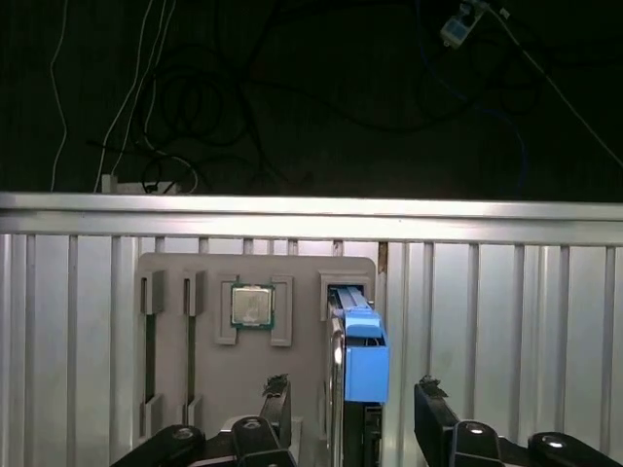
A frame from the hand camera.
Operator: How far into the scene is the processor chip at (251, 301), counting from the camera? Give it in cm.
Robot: In camera coordinates, the processor chip at (251, 301) has a depth of 32.2 cm.
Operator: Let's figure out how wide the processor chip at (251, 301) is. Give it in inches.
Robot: From the image, the width of the processor chip at (251, 301) is estimated at 1.4 in.
